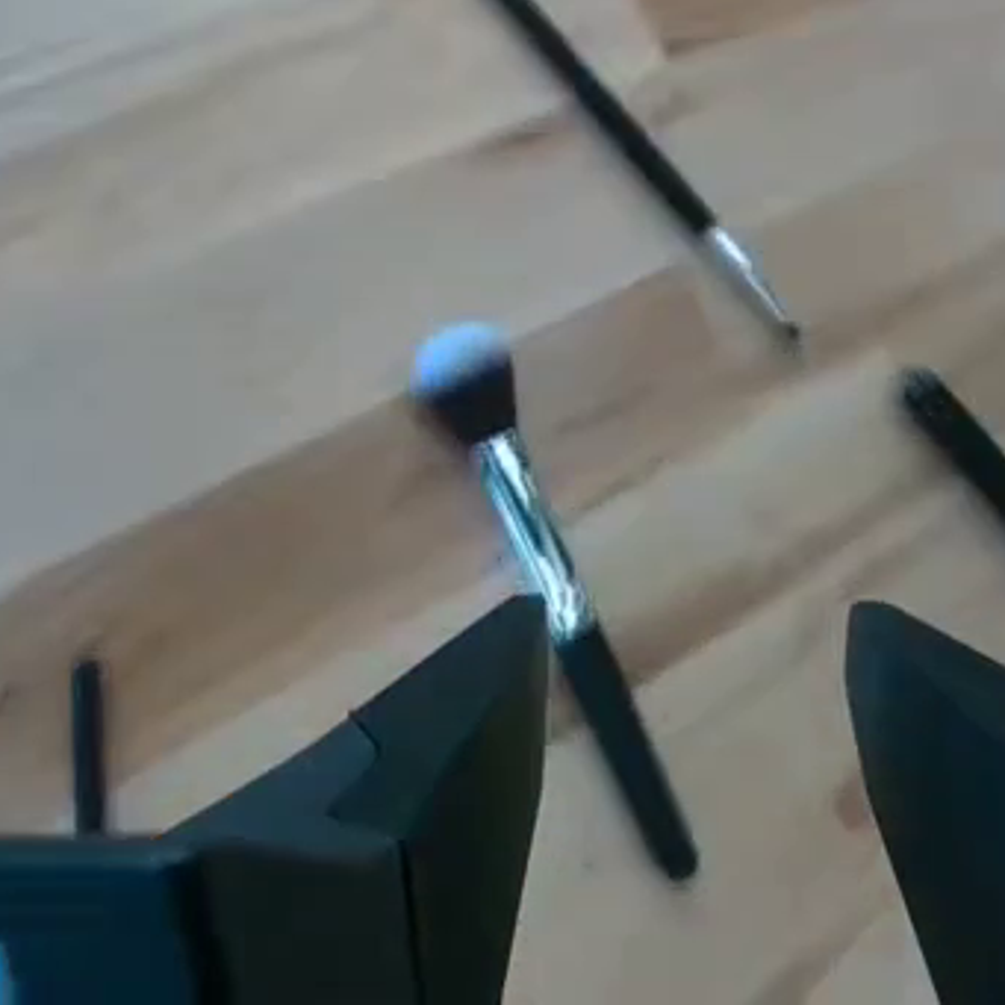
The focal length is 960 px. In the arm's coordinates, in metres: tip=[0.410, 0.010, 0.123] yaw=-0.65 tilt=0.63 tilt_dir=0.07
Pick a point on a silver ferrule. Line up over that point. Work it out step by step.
Silver ferrule: pixel (520, 505)
Where the gripper would land: (430, 595)
Offset right in the picture ≈ 0.019 m
Offset up in the picture ≈ 0.020 m
Picture right, in the arm's axes = (cos(yaw), sin(yaw)) = (cos(-0.65), sin(-0.65)) = (0.796, -0.605)
Picture up, in the arm's axes = (-sin(yaw), cos(yaw)) = (0.605, 0.796)
Move = offset right × picture right + offset up × picture up = 0.019 × (0.796, -0.605) + 0.020 × (0.605, 0.796) = (0.027, 0.004) m
New position = tip + move = (0.410, 0.010) + (0.027, 0.004) = (0.437, 0.014) m
Length of the move = √(0.027² + 0.004²) = 0.027 m
Lined up to begin with (within 0.02 m)? 0.027 ≥ 0.02, so no
